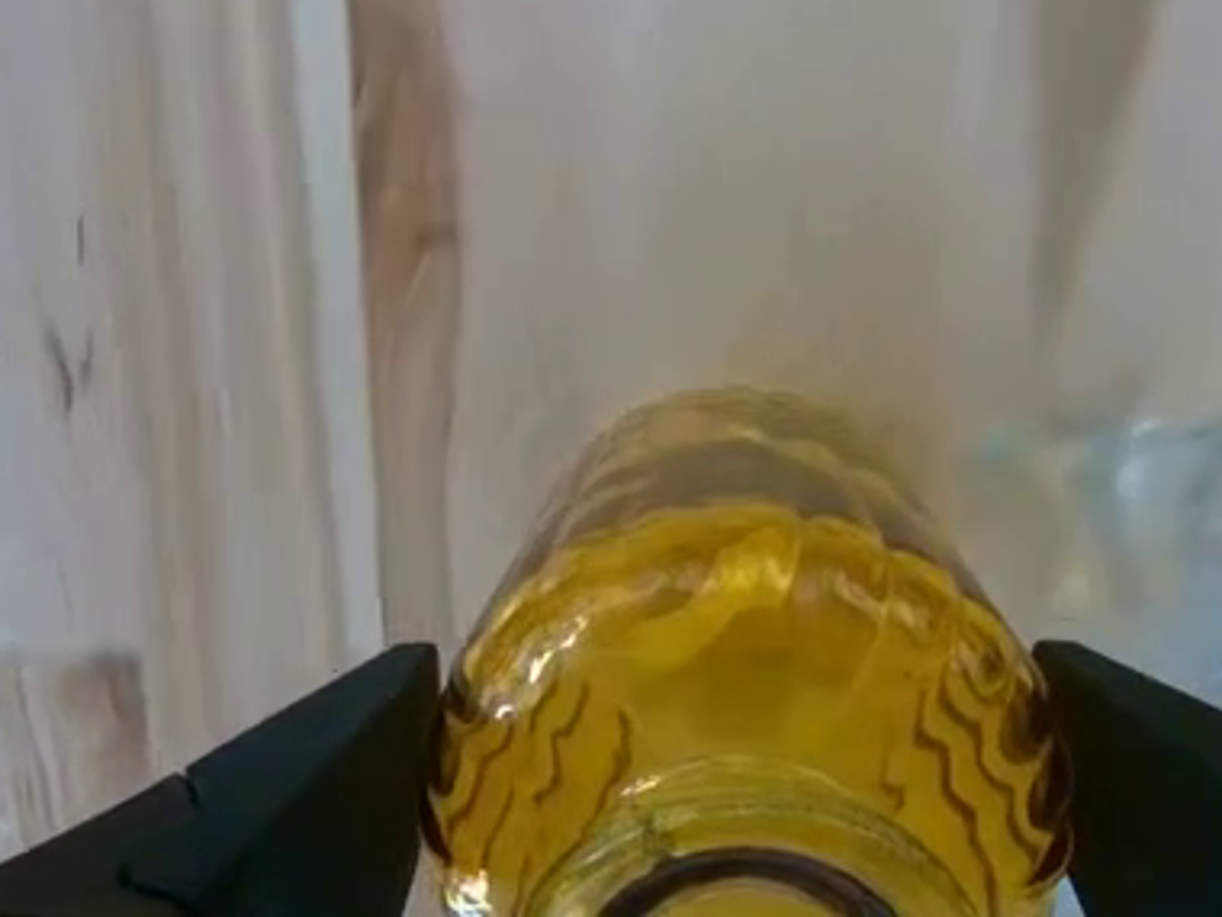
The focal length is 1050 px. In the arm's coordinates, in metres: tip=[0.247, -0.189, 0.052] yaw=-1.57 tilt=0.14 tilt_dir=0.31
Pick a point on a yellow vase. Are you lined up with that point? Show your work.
Yellow vase: pixel (750, 799)
Where the gripper would land: (749, 695)
Error right in the image ≈ -0.001 m
Error up in the image ≈ 0.001 m
Image right, in the arm's axes = (cos(yaw), sin(yaw)) = (cos(-1.57), sin(-1.57)) = (0.001, -1.000)
Image up, in the arm's axes = (-sin(yaw), cos(yaw)) = (1.000, 0.001)
Move = error right × image right + error up × image up = -0.001 × (0.001, -1.000) + 0.001 × (1.000, 0.001) = (0.001, 0.001) m
Target = tip + move = (0.247, -0.189) + (0.001, 0.001) = (0.248, -0.188) m
Distance to move = √(0.001² + 0.001²) = 0.001 m
Lined up (within 0.02 m)? 0.001 < 0.02, so yes
